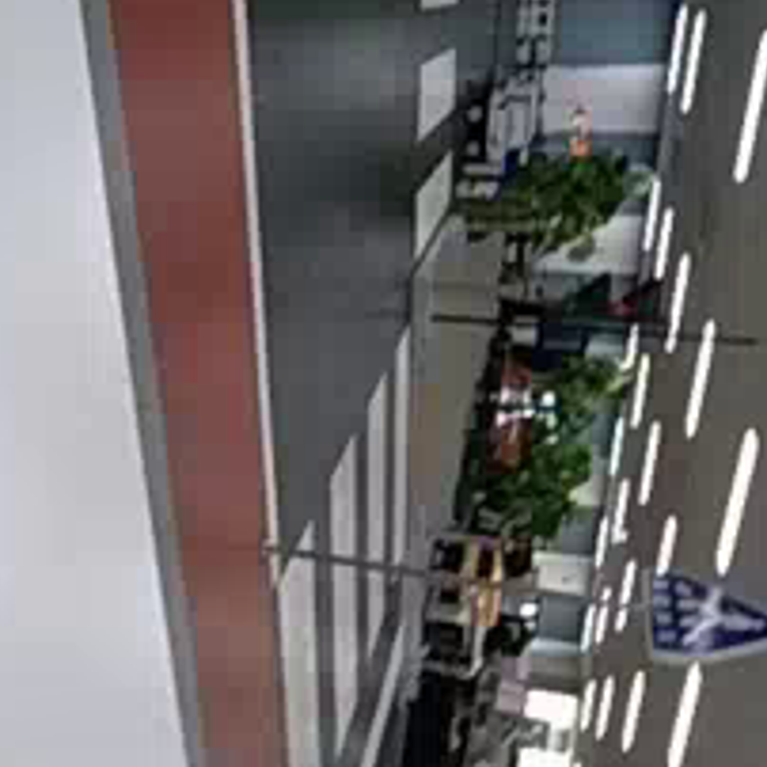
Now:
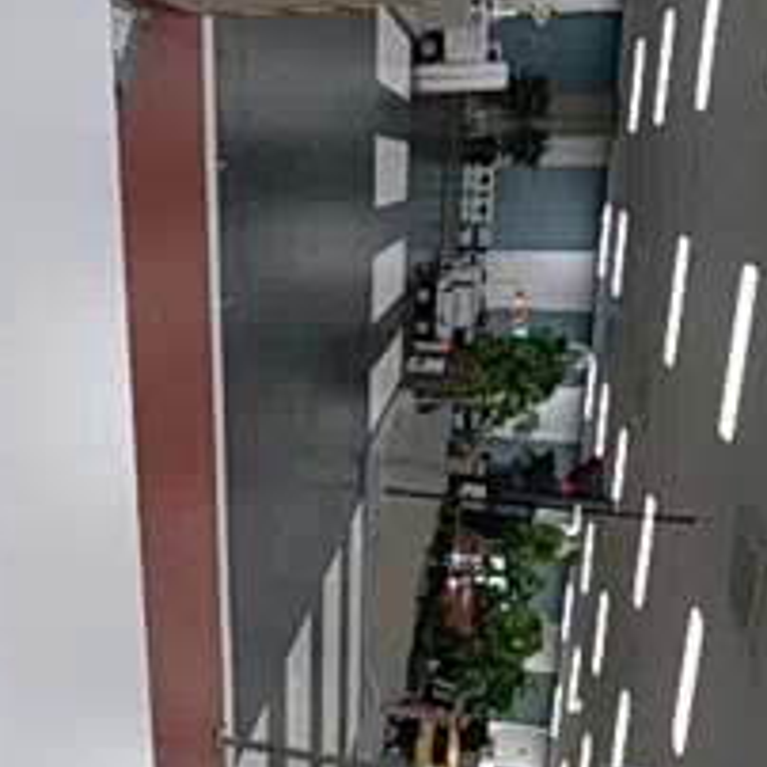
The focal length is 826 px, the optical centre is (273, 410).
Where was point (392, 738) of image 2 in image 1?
[438, 562]
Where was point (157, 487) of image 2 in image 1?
[191, 296]
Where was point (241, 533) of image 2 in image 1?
[281, 350]
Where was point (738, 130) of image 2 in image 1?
out of view
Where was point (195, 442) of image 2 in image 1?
[229, 252]
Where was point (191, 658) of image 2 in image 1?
[234, 471]
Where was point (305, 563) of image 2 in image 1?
[349, 387]
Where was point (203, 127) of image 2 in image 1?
out of view
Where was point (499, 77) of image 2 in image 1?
out of view
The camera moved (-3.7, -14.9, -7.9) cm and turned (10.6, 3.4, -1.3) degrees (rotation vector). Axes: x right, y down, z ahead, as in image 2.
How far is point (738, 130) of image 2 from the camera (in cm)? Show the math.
Match in image 1: out of view, so can't triangulate
Estimated depth: about 640.9 cm
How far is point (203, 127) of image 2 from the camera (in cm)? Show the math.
Match in image 1: out of view, so can't triangulate
Estimated depth: about 299.6 cm
